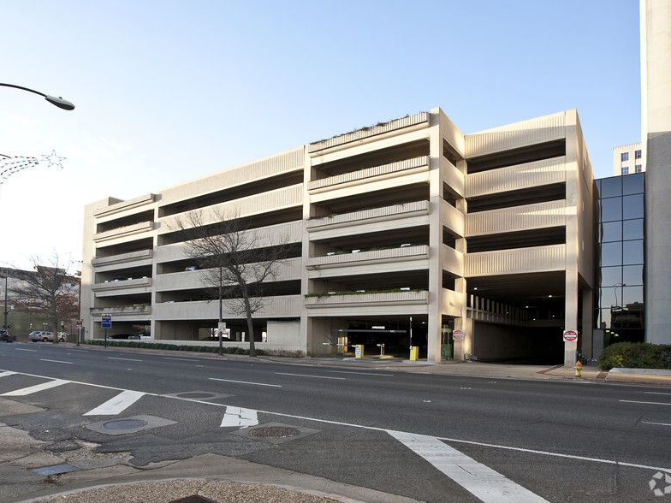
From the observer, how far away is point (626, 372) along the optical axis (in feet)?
78.5

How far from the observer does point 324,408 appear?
39.1ft

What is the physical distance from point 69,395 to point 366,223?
25.7 m

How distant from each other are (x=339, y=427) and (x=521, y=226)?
93.9 ft

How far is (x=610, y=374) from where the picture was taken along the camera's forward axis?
23185 millimetres

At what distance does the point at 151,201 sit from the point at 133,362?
32283 mm

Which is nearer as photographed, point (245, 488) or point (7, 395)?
point (245, 488)

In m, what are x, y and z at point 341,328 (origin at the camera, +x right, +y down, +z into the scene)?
(0.52, 6.18, 42.37)

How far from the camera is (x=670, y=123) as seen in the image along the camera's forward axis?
34.5 m

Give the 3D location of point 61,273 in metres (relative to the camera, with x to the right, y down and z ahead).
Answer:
(-37.13, 2.95, 71.15)

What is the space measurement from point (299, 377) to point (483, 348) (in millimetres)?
27207

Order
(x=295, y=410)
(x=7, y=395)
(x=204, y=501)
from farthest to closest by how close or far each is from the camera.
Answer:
(x=7, y=395), (x=295, y=410), (x=204, y=501)

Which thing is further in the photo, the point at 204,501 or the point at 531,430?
the point at 531,430

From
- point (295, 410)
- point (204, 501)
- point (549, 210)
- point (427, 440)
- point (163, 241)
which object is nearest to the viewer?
point (204, 501)

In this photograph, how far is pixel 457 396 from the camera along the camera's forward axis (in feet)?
46.9

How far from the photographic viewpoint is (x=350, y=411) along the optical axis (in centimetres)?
1141

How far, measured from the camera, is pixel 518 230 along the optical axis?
115ft

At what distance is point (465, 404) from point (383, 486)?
7168mm

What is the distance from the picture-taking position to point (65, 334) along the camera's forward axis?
73471 mm

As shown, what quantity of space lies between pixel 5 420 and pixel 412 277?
32.1 meters

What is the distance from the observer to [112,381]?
17.5 metres

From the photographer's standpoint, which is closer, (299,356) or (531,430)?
(531,430)

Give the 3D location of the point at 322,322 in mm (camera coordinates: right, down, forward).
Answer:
(-1034, 5578, 40974)
